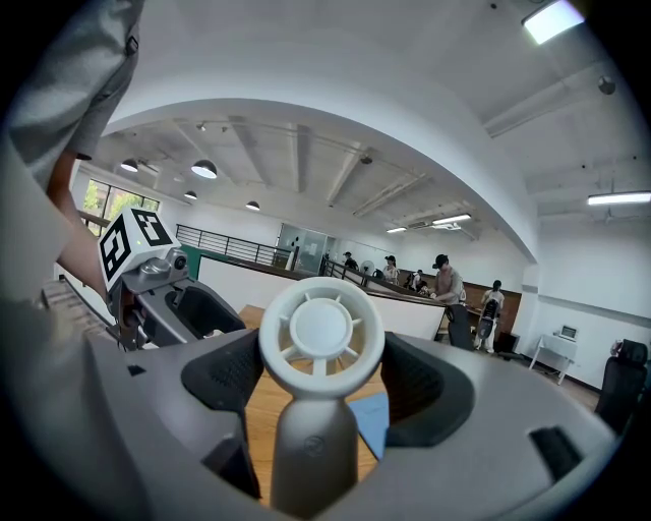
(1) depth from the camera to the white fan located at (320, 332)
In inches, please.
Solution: roughly 3 in
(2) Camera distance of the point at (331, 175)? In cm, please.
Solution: roughly 464 cm
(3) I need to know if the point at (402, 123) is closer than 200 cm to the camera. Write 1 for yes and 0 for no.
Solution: 1
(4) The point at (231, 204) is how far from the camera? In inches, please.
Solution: roughly 223 in
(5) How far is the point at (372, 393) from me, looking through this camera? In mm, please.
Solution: roughly 400 mm
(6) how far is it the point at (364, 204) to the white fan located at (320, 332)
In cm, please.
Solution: roughly 623 cm
